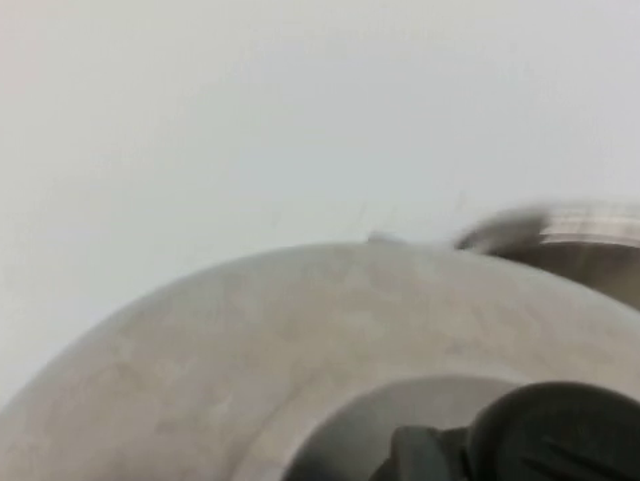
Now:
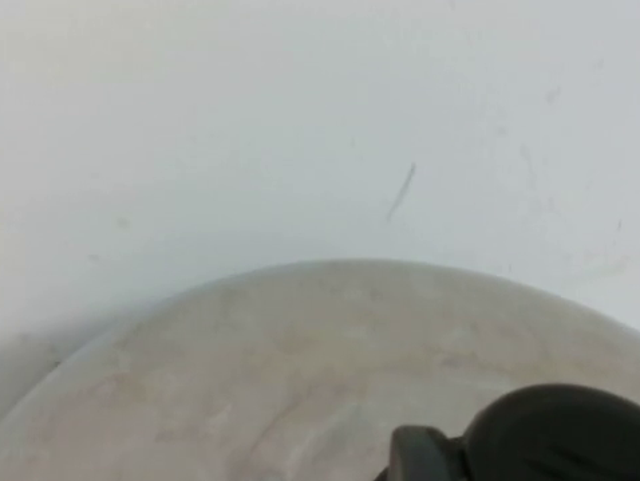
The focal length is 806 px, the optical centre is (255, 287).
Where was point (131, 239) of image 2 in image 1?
[514, 154]
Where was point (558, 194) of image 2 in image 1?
out of view
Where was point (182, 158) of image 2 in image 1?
[554, 110]
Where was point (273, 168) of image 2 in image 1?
[604, 129]
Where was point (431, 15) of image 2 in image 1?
out of view
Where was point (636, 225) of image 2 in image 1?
out of view
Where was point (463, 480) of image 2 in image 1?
on the gripper
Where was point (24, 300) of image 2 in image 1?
[448, 177]
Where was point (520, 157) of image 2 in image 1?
out of view
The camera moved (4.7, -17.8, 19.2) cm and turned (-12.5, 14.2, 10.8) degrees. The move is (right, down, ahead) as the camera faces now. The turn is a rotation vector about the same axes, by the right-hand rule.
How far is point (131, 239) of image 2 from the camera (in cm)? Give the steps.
Match in image 1: (514, 154)
Lens distortion: small
Without the rotation = (514, 154) rotated by (12.5, -14.2, -10.8) degrees = (270, -56)
Disparity in y = -56 - 239 = -295 px
Pixels from centre = -56 - 287 = -343 px
Depth = (focal length × move down - pixels from centre × move ahead) / disparity = (806 × (-17.8) - (-343) × 19.2) / (-295) = (-14346.8 - (-6585.6)) / (-295) = -7761.2 / (-295) = 26.3 cm
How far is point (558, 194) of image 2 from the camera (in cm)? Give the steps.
Match in image 1: out of view, so can't triangulate
Depth ≈ 34.9 cm
